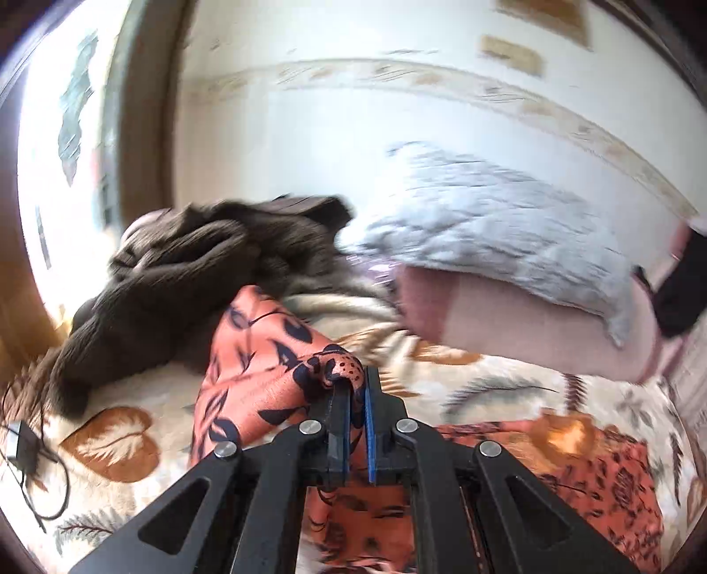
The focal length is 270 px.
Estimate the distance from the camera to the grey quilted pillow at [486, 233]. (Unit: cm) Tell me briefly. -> 37.1 centimetres, roughly.
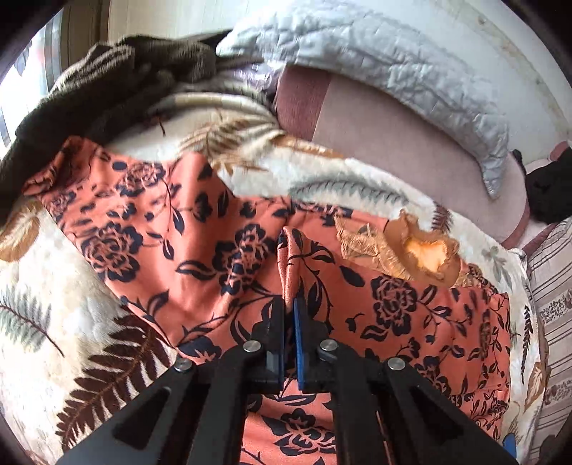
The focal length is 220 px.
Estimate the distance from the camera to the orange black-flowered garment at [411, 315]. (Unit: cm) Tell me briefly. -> 19.8 centimetres, roughly.
